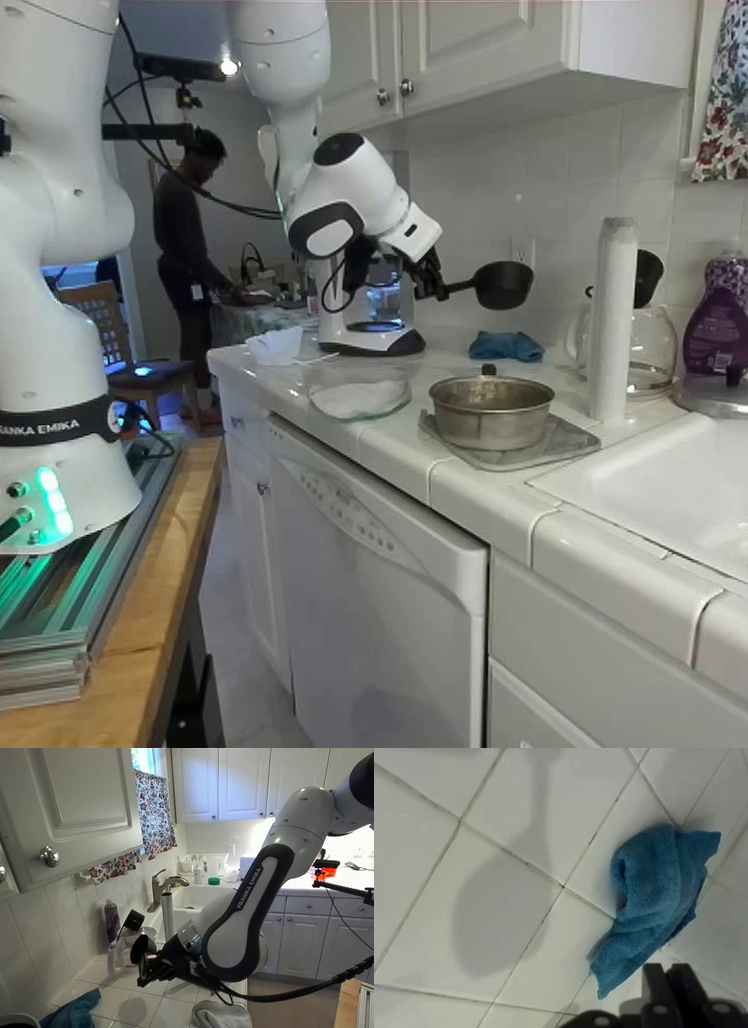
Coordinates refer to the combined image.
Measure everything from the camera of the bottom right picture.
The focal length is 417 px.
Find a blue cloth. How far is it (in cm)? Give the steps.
Location: (654, 897)
Endpoints: (621, 984), (674, 824)
Apparent size = sqrt((674 - 621)**2 + (984 - 824)**2) = 169 px
Actual size ~ 16.6 cm
Depth = focal length * actual size / apparent size = 417 * 16.6 / 169 = 41.0 cm
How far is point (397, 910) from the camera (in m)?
0.244
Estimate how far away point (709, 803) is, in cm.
43.7
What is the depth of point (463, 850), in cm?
25.5
